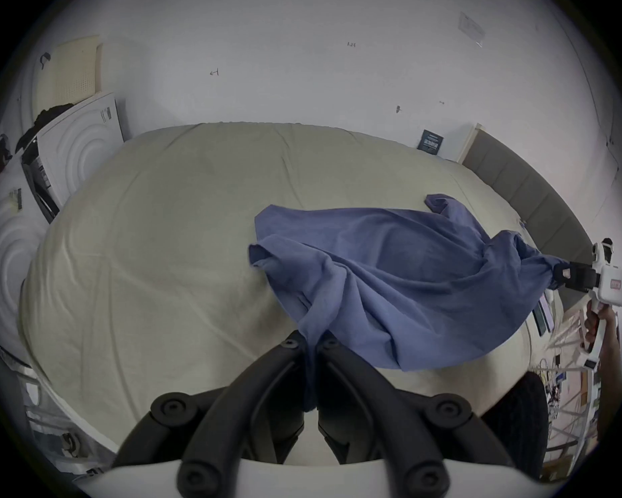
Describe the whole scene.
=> A blue-purple piece of fabric is spread over a large surface with a pale, wrinkled cover, and it is held by a dark gripper at the front and another gripper at the right. White machines that look like washers stand on the left, and a plain pale wall is behind. A grey padded panel and some metal racks are on the right.
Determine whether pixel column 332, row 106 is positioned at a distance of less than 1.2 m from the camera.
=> Yes
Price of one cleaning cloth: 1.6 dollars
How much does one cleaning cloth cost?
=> One cleaning cloth costs 1.6 dollars.
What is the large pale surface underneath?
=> The pale surface is under the blue-purple cloth.
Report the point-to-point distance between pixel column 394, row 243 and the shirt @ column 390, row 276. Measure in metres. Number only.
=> 0.070
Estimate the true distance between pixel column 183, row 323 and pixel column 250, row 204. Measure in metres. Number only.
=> 0.237
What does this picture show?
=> A dark gripper holds one part of a blue-purple cloth over a pale covered surface, while another gripper holds the cloth at the right.
